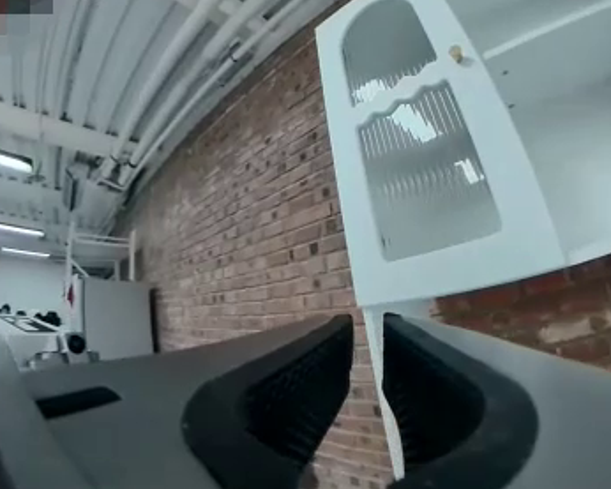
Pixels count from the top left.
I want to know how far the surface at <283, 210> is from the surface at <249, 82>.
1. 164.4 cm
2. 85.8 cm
2.
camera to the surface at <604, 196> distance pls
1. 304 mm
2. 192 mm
1.
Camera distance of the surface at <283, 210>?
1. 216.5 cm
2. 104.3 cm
2.
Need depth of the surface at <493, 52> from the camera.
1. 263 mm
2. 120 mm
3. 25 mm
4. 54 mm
1.
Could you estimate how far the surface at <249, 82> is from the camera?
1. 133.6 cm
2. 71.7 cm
1.
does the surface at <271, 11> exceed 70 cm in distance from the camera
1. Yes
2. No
1.
